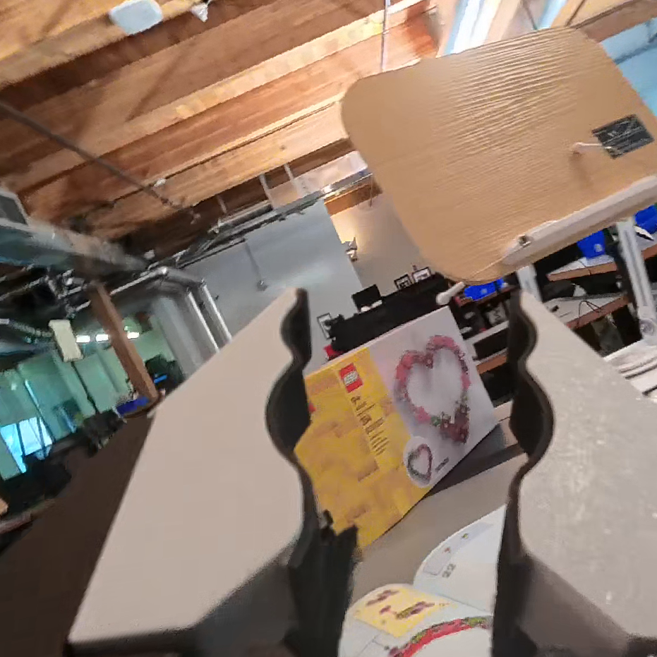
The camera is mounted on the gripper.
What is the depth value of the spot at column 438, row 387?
I'd say 54.1 cm.
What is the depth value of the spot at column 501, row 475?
I'd say 44.3 cm.
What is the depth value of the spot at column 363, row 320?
I'd say 317.7 cm.
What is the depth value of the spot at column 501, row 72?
I'd say 59.1 cm.
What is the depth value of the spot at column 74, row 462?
I'd say 438.3 cm.
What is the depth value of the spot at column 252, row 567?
I'd say 7.0 cm.
